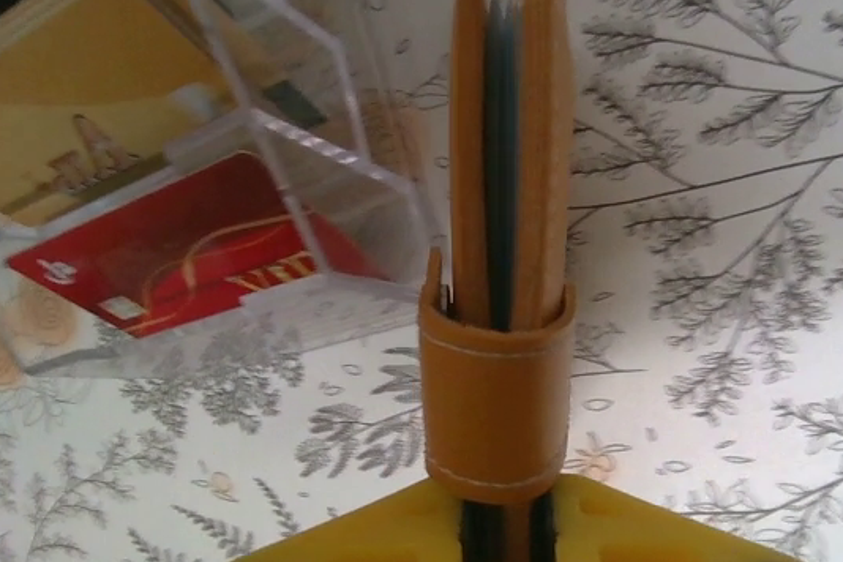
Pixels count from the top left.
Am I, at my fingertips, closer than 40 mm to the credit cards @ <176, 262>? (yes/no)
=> No
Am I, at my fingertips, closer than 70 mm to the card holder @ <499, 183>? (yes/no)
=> Yes
